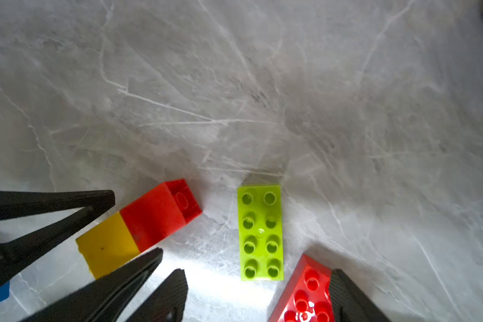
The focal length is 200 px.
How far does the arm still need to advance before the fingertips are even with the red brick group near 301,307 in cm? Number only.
2.4
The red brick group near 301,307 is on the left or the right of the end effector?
right
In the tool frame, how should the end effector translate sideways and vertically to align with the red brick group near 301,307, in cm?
3.0 to the right / 6.0 down
